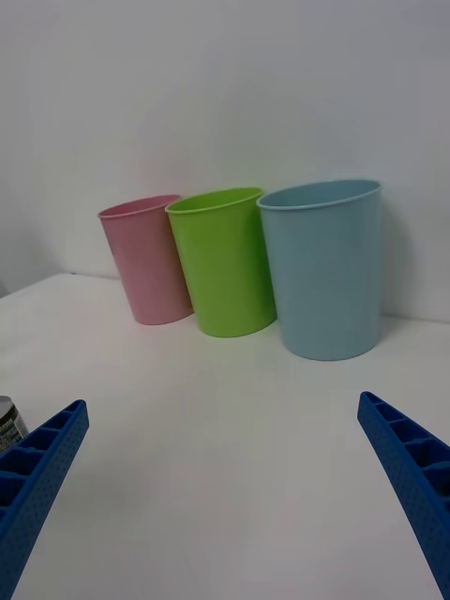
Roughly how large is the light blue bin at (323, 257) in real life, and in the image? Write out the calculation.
Real size ~ 26.7 cm
Opposite edges: (318, 183), (318, 359)
Size in the image = 359 - 183 = 176 px
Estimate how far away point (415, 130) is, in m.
0.472
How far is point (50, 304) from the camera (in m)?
0.954
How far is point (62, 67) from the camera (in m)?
0.789
